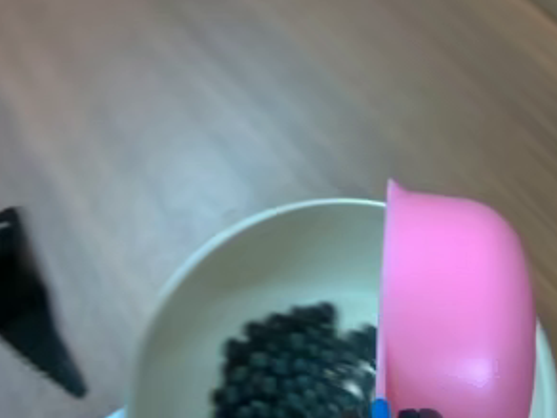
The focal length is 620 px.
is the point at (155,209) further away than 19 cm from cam yes
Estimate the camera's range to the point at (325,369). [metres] Looks like 0.291 m.
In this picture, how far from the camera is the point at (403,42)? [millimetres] Looks like 461 mm.
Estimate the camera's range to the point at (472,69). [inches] I'd say 17.4 in.
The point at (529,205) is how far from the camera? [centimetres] Looks like 38.4 cm.
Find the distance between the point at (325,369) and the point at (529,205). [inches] It's about 7.3 in.
